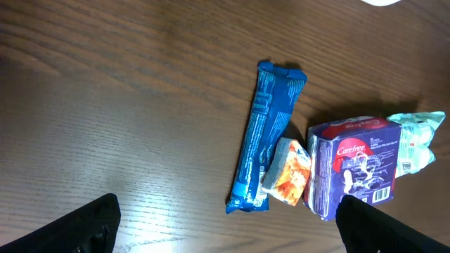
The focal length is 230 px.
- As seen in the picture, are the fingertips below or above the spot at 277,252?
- Above.
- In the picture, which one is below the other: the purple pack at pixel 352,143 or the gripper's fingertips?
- The gripper's fingertips.
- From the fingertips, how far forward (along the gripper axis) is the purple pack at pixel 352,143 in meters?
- 0.171 meters.
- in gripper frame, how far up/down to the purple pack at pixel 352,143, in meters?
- Down 0.069 meters.
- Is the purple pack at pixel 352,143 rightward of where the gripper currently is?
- Yep.
